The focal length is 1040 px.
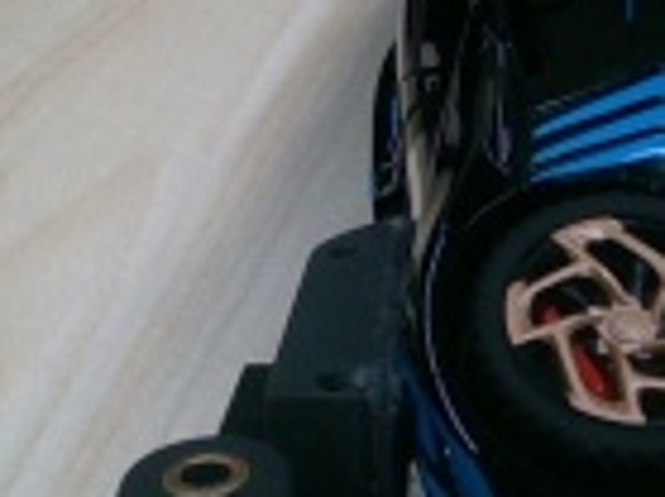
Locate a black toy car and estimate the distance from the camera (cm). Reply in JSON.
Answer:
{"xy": [614, 117], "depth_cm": 8.8}

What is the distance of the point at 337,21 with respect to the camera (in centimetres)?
18.7

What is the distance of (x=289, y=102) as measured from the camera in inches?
6.96

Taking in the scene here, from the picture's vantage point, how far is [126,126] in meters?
0.179

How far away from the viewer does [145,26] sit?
19.3 cm

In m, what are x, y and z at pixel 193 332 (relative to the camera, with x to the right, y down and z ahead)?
(-0.019, 0.012, 0.153)

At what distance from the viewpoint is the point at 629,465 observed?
0.066 metres

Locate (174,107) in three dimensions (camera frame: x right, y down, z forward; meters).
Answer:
(-0.026, -0.024, 0.180)

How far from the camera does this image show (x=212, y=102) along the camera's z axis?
0.179 metres

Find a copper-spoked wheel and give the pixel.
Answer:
(624, 317)

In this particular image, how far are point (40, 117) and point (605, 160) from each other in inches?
4.80

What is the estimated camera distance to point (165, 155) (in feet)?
0.571

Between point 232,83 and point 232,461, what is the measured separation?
0.120 metres

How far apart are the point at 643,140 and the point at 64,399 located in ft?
0.310

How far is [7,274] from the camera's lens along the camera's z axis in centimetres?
16.4
